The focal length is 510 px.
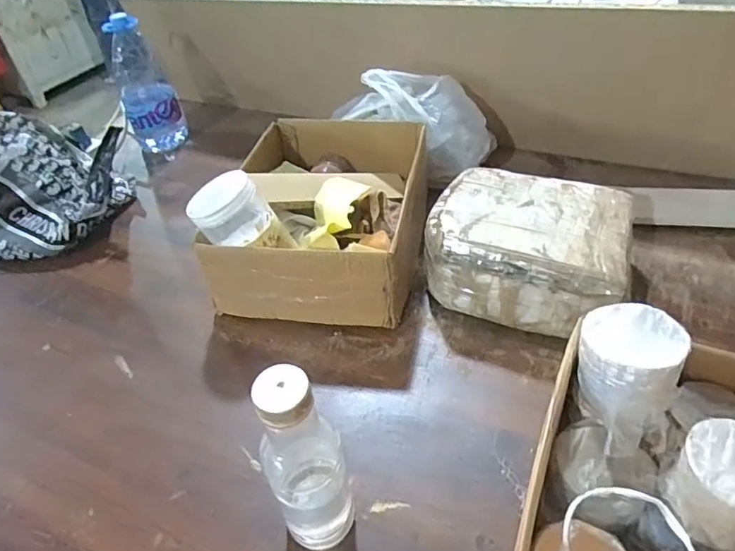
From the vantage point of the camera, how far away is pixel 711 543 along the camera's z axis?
354 millimetres

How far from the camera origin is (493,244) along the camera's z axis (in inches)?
23.12

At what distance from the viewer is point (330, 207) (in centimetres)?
66.8

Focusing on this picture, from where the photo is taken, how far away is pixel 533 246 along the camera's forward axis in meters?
0.58

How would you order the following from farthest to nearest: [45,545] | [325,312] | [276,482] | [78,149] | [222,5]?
[222,5] > [78,149] > [325,312] > [45,545] > [276,482]

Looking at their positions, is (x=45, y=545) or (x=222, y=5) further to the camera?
(x=222, y=5)

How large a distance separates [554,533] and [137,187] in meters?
0.81

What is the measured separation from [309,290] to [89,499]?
1.020 ft

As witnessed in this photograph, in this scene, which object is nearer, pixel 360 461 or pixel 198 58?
pixel 360 461

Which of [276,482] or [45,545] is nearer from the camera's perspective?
[276,482]

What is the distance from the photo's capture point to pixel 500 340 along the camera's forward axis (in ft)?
2.01

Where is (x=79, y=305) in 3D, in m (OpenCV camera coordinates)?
(-0.403, 0.042, 0.701)

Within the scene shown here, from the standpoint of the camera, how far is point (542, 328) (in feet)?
1.96

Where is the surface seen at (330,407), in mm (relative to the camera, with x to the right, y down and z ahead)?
(-41, 146, 561)

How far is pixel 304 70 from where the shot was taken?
1.02 metres

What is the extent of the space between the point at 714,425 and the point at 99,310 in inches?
27.63

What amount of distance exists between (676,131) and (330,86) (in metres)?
0.62

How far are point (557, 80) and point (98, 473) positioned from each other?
0.84 meters

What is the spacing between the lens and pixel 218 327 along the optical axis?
658 millimetres

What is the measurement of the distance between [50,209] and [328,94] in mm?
566

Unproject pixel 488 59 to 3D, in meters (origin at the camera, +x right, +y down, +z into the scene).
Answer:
(0.204, -0.365, 0.853)

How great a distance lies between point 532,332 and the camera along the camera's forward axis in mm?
612

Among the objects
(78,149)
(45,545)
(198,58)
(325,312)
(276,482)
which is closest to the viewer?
(276,482)
